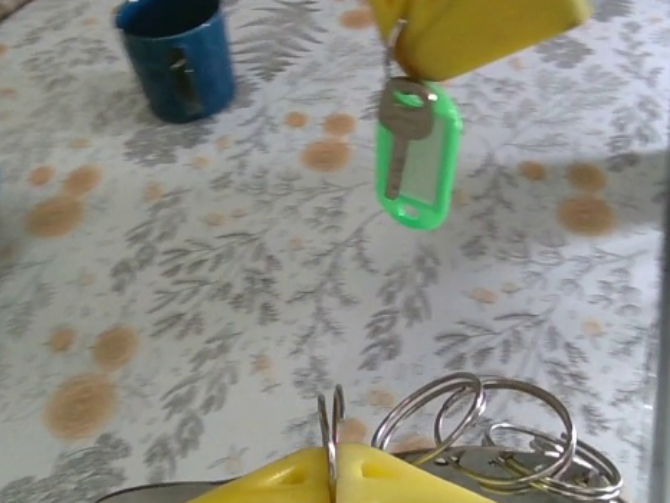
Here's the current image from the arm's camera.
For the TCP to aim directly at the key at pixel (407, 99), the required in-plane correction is 1.7 centimetres right and 5.1 centimetres up.
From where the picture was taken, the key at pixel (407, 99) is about 12.7 centimetres away.
